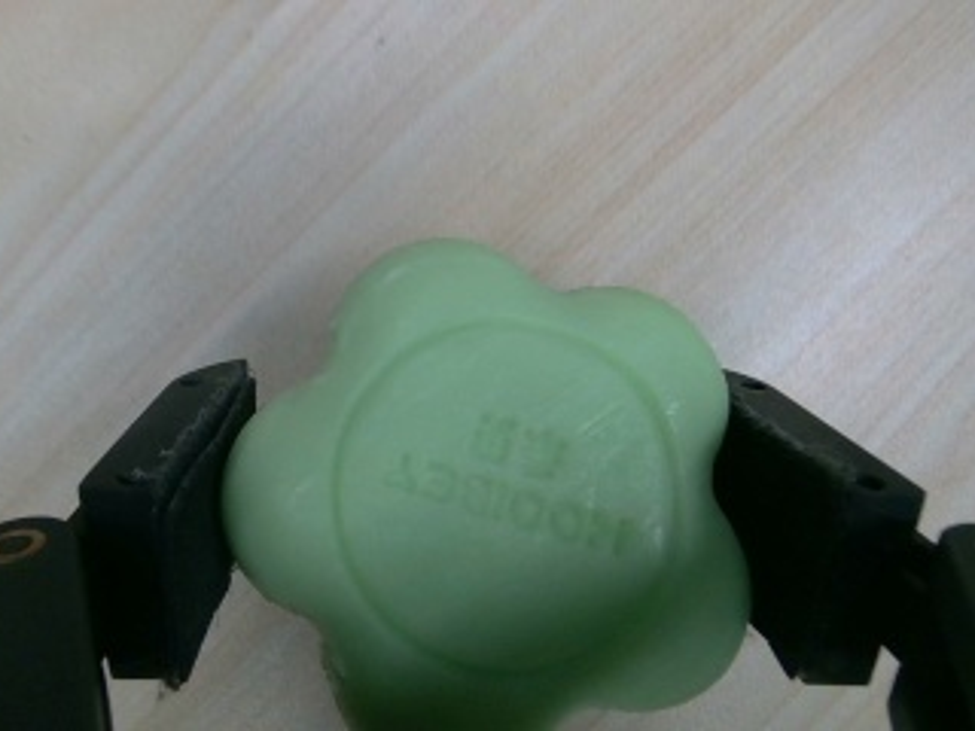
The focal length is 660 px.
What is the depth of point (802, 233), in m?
0.125
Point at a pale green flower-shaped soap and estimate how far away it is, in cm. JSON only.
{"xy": [473, 516], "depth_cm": 7.2}
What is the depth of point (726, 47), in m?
0.126
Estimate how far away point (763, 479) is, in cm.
7.8
